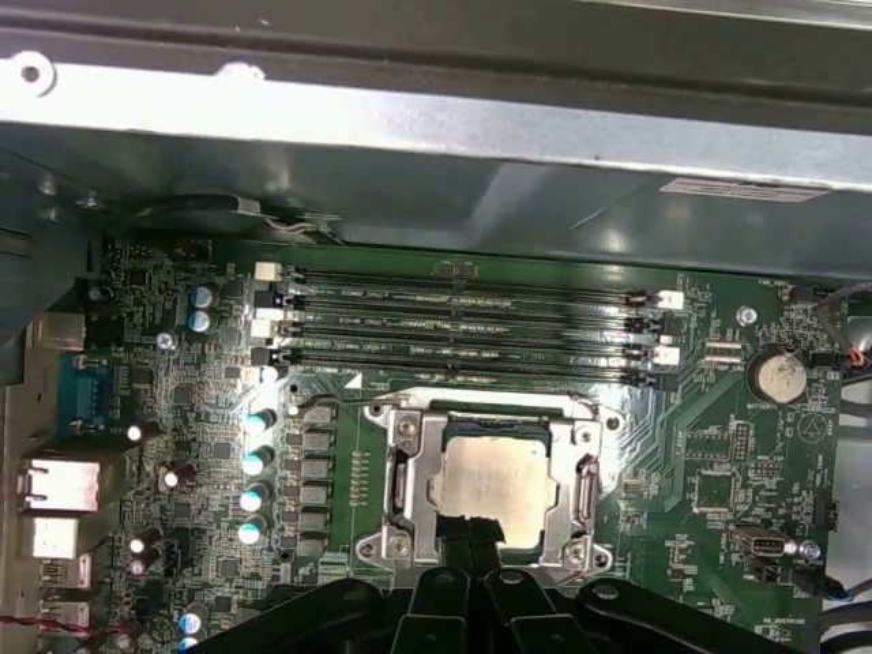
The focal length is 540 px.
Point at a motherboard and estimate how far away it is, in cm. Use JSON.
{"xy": [279, 409], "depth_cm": 21.2}
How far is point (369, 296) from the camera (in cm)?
21.1
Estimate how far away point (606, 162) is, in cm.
6.3
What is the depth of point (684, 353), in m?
0.219
